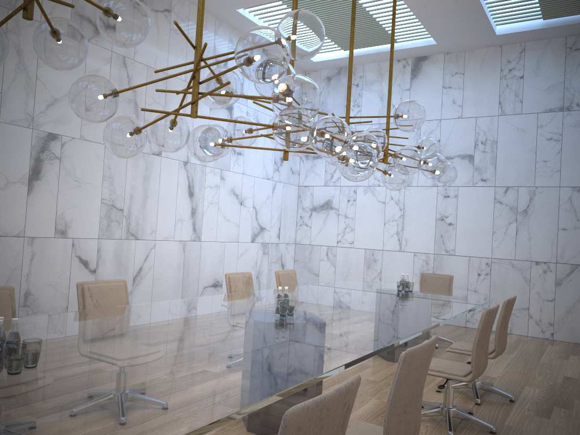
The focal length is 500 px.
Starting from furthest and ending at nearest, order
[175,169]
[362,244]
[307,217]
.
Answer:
[307,217]
[362,244]
[175,169]

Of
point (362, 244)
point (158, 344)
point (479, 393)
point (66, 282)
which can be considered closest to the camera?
point (158, 344)

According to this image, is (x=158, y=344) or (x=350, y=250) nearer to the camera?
(x=158, y=344)

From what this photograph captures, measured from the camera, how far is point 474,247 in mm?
8886

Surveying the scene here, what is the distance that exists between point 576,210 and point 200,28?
730cm

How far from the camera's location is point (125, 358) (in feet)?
7.90

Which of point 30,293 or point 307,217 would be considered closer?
point 30,293

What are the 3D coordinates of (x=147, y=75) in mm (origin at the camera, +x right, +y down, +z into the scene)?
(-2046, -2046, 7214)

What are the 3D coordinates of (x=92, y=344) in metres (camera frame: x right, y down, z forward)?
(-1.05, 0.67, 2.66)

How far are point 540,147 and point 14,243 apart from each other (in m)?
7.95

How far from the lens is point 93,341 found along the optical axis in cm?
272

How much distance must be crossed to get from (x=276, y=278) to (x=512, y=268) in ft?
14.8

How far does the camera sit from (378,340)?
126 inches

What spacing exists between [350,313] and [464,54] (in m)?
6.78

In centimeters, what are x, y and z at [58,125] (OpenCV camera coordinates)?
(-280, -111, 607)

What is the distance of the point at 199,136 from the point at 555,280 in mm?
6969

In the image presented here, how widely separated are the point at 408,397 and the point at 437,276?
5.51 meters

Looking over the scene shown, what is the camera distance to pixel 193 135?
3645 mm

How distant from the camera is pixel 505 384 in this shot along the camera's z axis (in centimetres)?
537

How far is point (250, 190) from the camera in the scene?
9.41m

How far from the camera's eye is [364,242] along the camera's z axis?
32.8ft

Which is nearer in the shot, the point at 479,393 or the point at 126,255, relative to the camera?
the point at 479,393

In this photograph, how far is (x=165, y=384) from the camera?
6.76 feet
